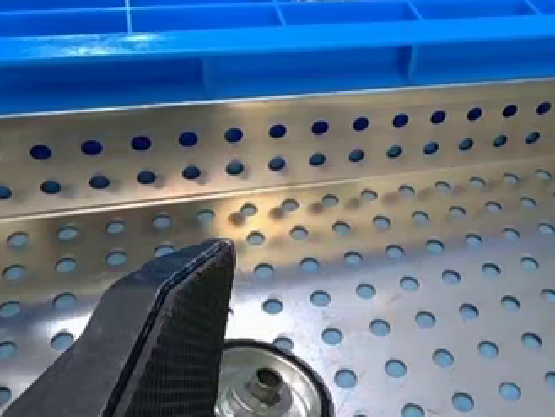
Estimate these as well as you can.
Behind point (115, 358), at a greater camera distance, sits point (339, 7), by 19.8 centimeters.
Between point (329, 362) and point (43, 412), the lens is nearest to point (43, 412).
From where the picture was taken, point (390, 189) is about 24.1 centimeters away.
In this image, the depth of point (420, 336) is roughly 19.6 centimeters.
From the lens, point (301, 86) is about 21.8 centimeters away.
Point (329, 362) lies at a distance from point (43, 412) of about 13.2 centimeters.
